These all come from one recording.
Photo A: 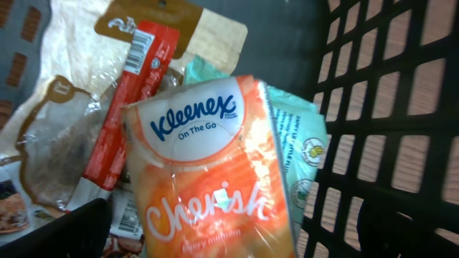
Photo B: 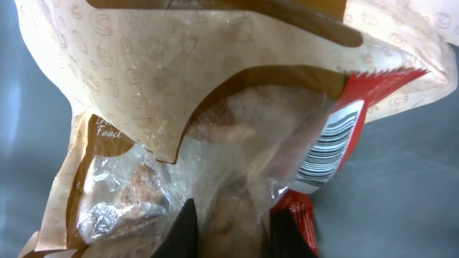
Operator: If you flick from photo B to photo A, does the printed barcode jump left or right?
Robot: left
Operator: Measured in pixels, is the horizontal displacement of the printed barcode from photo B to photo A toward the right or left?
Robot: left
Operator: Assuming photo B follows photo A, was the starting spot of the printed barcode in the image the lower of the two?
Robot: no
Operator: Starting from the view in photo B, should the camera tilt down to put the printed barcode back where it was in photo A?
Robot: yes
